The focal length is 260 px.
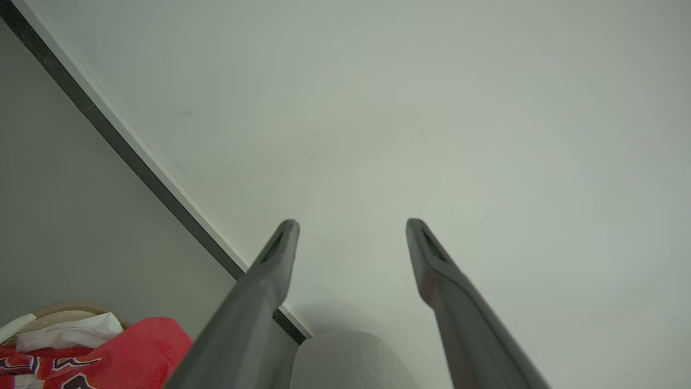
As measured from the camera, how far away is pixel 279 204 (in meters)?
0.64

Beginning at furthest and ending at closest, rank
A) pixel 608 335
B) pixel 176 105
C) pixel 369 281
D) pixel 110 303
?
pixel 608 335, pixel 369 281, pixel 176 105, pixel 110 303

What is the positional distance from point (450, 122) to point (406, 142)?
9.5cm

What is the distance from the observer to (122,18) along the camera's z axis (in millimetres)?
449

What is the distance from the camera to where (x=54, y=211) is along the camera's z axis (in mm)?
429

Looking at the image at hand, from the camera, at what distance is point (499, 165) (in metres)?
0.58

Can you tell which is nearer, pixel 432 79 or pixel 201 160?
pixel 432 79

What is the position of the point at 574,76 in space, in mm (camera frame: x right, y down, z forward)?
(442, -249, 486)

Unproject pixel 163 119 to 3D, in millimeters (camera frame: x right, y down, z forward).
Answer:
(-378, -180, 540)

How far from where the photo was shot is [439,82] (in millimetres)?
501

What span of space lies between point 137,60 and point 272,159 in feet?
1.01

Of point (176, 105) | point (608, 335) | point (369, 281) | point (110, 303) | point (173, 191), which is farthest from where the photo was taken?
point (608, 335)

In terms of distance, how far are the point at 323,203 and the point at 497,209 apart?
424 mm

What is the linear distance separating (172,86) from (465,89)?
0.57 m

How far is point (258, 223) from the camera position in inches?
26.33

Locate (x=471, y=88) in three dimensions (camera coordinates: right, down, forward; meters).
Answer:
(0.245, -0.228, 0.504)

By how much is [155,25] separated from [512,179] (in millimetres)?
781

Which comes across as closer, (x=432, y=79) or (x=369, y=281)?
(x=432, y=79)

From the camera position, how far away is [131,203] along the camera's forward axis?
567 mm

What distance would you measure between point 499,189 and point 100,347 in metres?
0.75

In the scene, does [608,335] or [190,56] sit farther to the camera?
[608,335]

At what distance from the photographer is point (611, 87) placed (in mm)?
492

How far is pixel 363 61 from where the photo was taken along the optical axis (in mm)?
485
